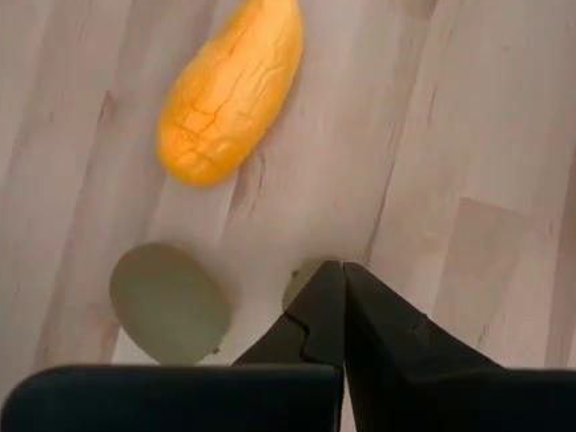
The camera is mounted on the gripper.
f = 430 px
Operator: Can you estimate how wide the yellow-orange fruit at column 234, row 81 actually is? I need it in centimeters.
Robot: The yellow-orange fruit at column 234, row 81: about 5.1 centimeters.
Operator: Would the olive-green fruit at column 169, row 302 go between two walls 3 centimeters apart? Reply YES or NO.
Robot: NO
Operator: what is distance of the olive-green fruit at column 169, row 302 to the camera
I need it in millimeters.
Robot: That's 225 millimeters.
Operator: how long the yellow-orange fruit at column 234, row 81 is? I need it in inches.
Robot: I'd say 4.4 inches.
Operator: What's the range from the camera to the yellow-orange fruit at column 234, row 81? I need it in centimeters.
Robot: 21.9 centimeters from the camera.
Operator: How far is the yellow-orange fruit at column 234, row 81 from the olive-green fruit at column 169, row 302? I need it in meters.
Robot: Just about 0.119 meters.
